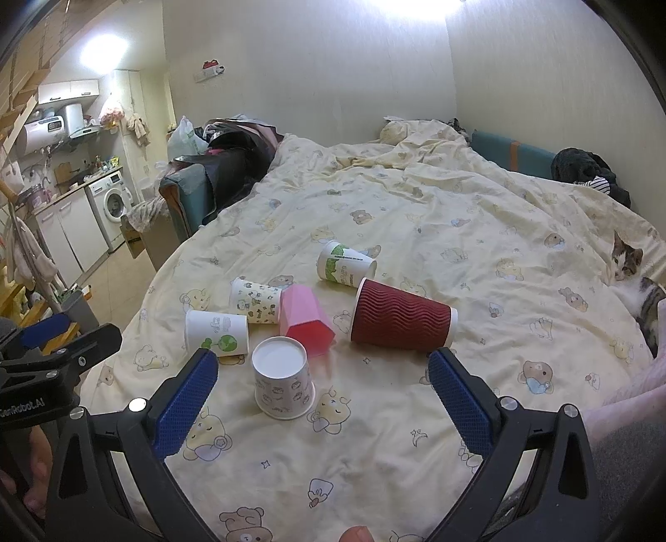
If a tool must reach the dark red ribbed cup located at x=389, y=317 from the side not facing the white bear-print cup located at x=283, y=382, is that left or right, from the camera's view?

right

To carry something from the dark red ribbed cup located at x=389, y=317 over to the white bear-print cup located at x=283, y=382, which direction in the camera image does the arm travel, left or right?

left

